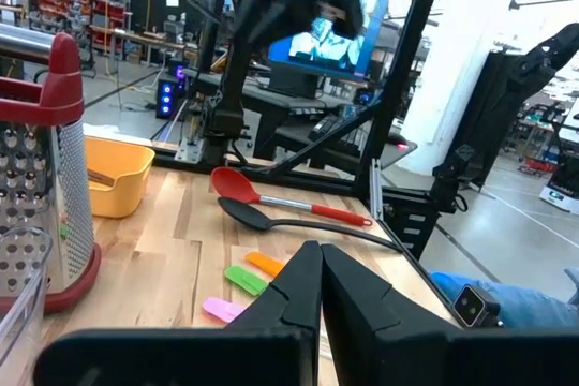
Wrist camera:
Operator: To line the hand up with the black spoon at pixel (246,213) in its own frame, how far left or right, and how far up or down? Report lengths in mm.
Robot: Move 71 millimeters left and 136 millimeters down.
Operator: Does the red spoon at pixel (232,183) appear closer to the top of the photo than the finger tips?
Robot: Yes.
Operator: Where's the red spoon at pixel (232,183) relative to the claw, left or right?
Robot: Looks like left.
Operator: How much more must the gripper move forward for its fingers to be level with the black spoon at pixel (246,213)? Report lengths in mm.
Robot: It's 358 millimeters.
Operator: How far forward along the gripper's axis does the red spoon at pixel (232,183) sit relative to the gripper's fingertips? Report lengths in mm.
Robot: Estimated 416 millimeters.
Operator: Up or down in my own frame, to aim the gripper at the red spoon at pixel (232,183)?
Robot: The gripper should go down.
